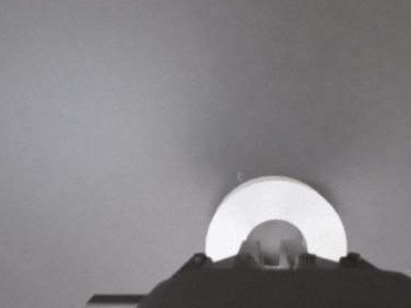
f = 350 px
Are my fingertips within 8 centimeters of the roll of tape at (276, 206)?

yes

